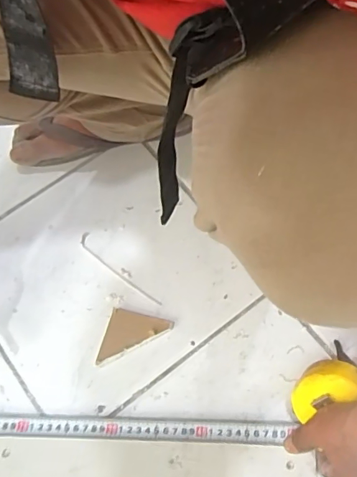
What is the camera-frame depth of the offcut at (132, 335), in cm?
54.9
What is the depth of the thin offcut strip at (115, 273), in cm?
58.4
